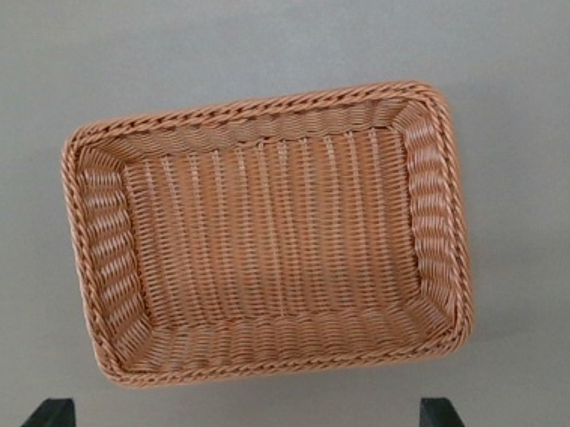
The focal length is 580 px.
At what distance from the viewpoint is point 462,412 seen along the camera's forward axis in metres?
0.589

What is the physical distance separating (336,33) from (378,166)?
13.2 cm

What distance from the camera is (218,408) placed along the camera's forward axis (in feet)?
1.975

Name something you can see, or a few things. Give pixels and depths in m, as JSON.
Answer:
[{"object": "brown basket", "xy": [93, 260], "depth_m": 0.530}]

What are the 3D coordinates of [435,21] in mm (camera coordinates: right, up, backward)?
(142, 181, -542)

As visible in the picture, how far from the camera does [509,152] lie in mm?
554

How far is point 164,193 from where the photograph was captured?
0.570m

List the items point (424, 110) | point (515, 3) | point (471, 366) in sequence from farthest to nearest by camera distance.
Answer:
point (471, 366) → point (515, 3) → point (424, 110)

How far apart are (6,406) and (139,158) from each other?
30.0 centimetres

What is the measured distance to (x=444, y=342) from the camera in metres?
0.519

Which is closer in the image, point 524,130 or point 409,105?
point 409,105

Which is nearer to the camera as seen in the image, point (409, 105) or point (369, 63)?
point (409, 105)

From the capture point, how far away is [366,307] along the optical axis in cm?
57.7

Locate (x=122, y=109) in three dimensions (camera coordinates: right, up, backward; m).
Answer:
(-0.159, 0.103, -0.568)

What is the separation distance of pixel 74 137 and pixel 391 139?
0.951 ft

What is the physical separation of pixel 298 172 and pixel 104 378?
29.2cm

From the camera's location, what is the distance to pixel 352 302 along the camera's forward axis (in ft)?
1.894

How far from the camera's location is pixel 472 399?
58.6cm
